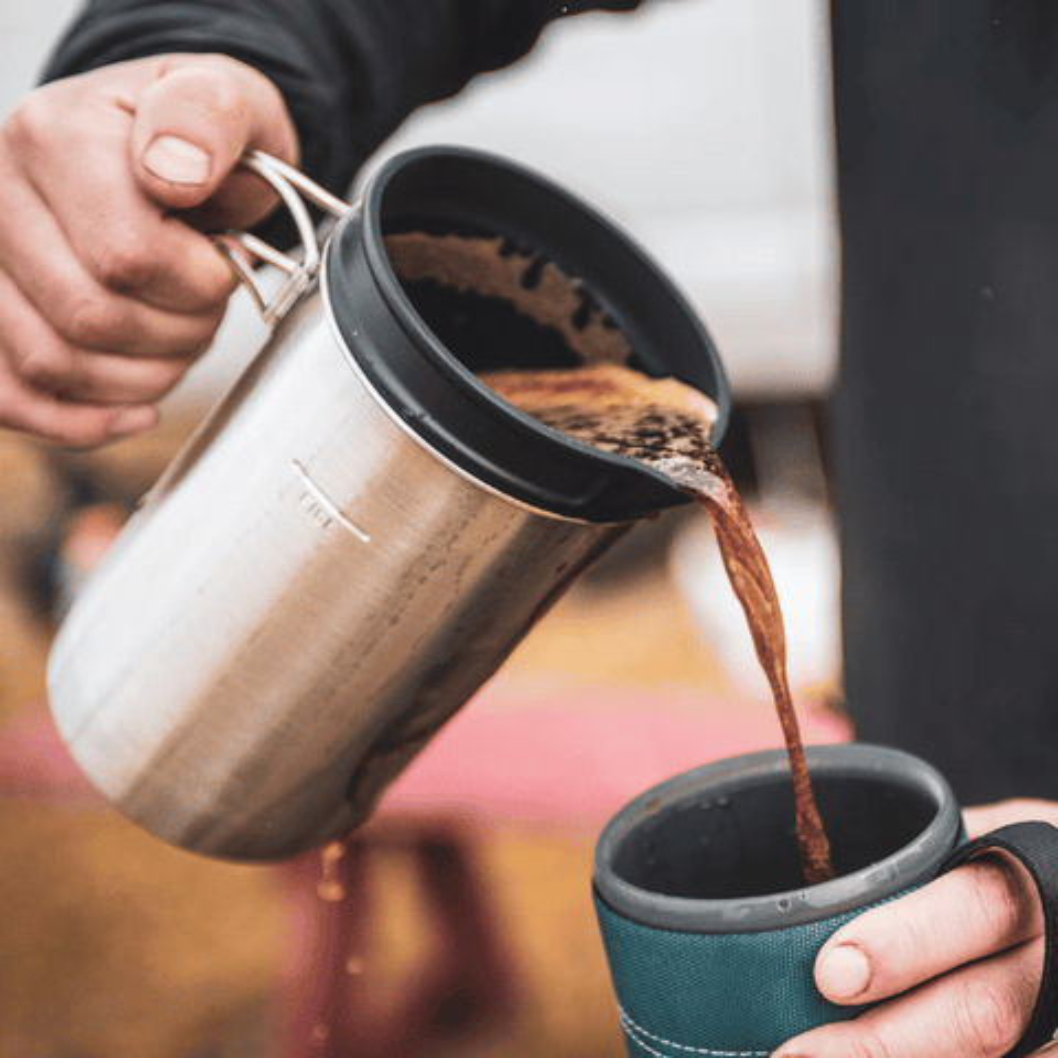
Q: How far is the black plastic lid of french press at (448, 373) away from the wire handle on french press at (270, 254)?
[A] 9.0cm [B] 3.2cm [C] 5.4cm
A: A
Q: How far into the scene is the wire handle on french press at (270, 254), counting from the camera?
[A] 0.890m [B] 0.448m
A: B
